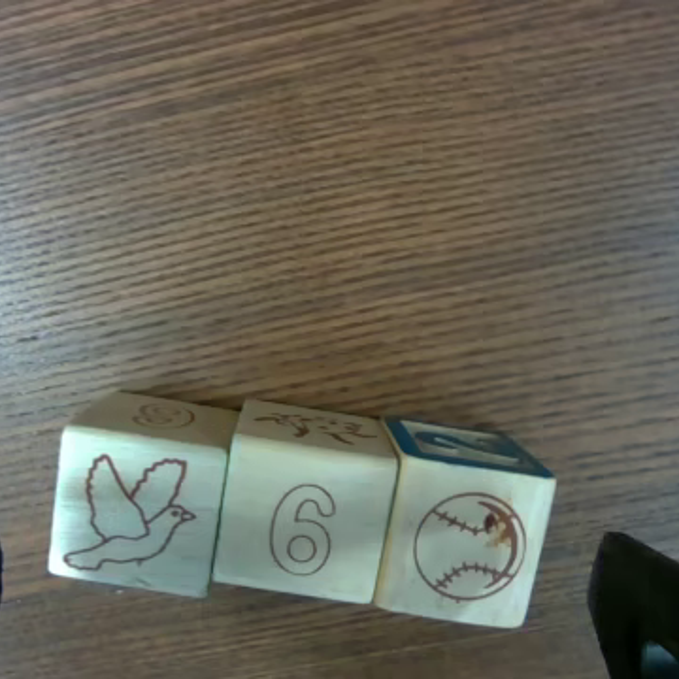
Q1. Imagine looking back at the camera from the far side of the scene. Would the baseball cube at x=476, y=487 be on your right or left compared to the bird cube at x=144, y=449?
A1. Left.

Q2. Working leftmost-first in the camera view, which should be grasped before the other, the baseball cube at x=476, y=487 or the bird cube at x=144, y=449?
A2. The bird cube.

